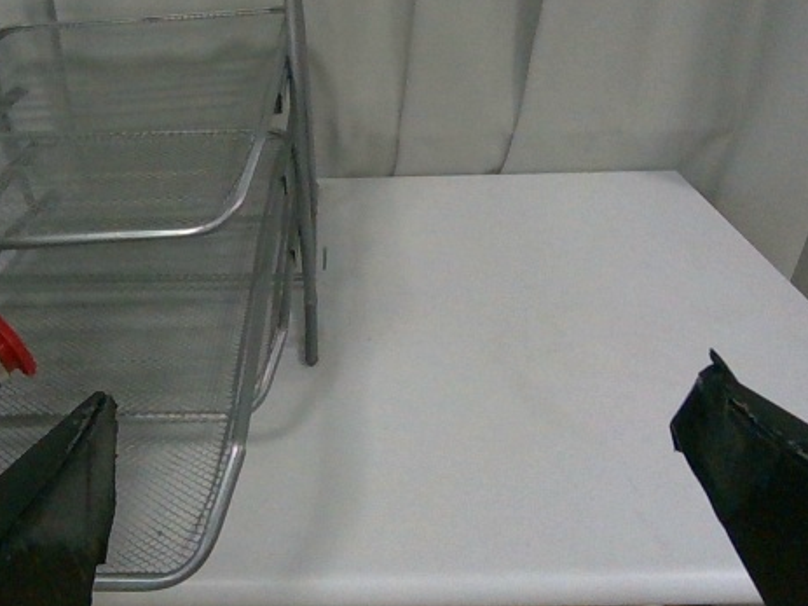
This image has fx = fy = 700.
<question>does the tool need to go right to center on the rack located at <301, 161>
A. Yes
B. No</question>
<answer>B</answer>
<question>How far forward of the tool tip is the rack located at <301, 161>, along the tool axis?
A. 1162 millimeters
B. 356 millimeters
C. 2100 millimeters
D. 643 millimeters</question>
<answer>B</answer>
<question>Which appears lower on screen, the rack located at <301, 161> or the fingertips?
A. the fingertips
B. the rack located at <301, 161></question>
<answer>A</answer>
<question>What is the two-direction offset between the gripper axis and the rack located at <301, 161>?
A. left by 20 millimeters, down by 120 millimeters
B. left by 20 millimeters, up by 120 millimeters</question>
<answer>A</answer>
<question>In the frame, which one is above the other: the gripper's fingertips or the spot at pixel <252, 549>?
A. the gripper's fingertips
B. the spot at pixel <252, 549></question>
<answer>A</answer>
